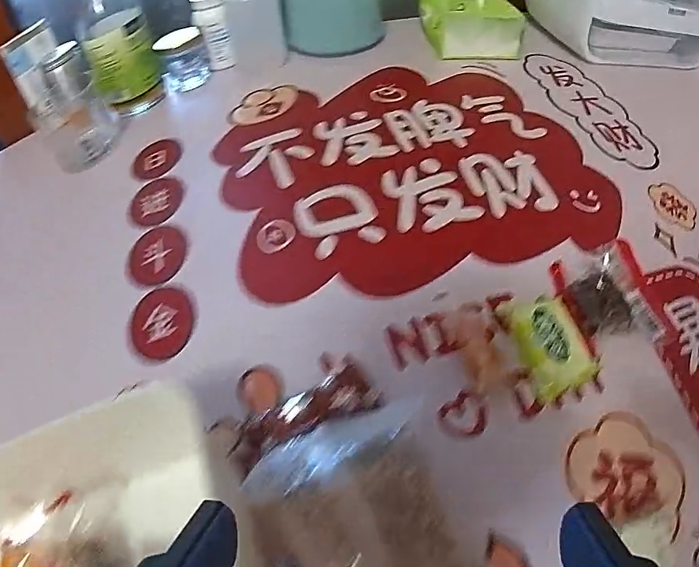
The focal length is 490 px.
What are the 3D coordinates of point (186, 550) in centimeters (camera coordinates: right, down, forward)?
(-3.5, 5.3, 8.4)

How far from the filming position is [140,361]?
0.317m

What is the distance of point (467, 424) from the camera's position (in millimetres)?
270

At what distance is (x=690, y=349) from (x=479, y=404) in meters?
0.170

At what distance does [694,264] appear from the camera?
0.328 m

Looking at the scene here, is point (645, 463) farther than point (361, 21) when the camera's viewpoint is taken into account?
No

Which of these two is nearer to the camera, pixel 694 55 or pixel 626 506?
pixel 626 506

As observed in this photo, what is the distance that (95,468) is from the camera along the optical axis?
9.34 inches

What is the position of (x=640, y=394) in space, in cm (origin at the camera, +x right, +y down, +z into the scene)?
(18.9, 6.5, 26.9)

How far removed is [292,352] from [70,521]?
0.175 meters

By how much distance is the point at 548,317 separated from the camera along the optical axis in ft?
0.948

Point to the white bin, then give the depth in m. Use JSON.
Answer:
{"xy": [81, 446], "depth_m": 0.217}

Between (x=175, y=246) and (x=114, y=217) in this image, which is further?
(x=114, y=217)

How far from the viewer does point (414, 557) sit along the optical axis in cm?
19.3

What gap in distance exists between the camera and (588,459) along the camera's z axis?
0.249m

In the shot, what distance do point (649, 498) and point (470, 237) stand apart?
221 mm

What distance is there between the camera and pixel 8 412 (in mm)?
305

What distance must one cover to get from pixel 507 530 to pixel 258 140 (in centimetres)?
38.8
